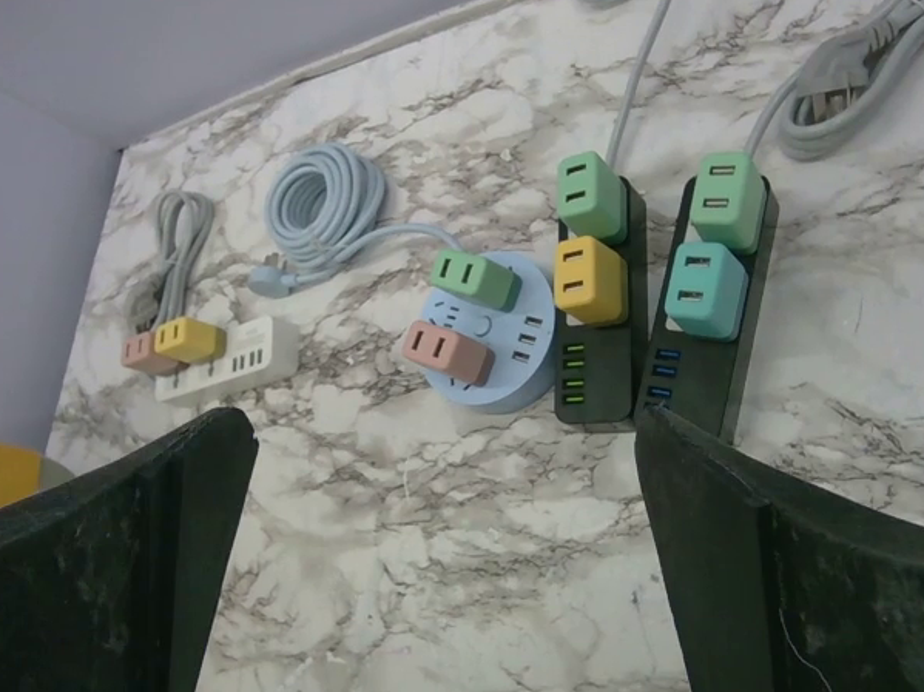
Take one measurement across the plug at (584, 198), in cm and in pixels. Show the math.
Actual size ≈ 4.3 cm
Edge pixels: (557, 198), (627, 198)
Size in the image = 627 − 557 = 70 px
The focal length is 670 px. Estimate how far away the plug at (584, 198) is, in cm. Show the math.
Depth = focal length × actual size ÷ size in the image = 670 × 4.3 ÷ 70 = 41.2 cm
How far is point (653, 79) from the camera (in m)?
0.47
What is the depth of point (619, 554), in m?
0.39
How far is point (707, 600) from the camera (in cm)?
10.6
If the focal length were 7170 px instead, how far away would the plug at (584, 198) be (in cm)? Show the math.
Depth = focal length × actual size ÷ size in the image = 7170 × 4.3 ÷ 70 = 440.4 cm
